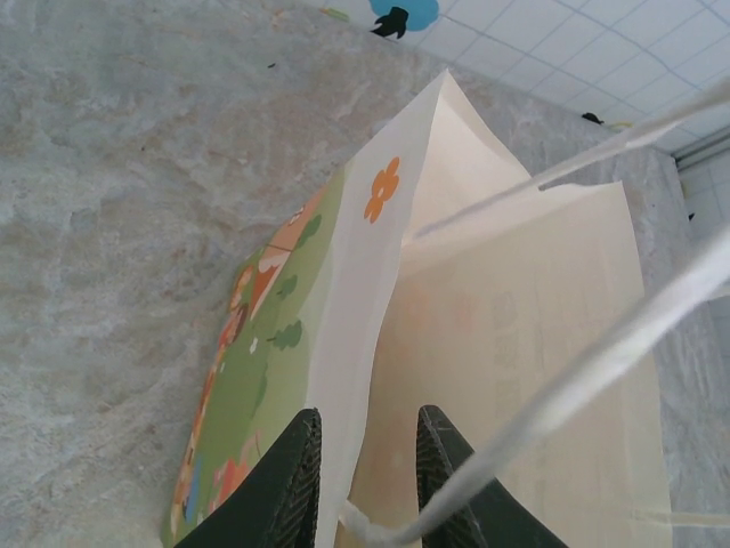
Distance of point <289, 437> relative to point <284, 513>?
(1) 1.8 cm
(2) 3.6 cm
=> 1
Distance of point <487, 70> relative to point <562, 283>?
(1) 83.6 cm
(2) 53.5 cm
(3) 130.6 cm
(4) 34.2 cm
=> 2
Distance of point <301, 190> relative to point <208, 22>?
(1) 5.7 cm
(2) 8.5 cm
(3) 18.8 cm
(4) 12.6 cm
=> 3
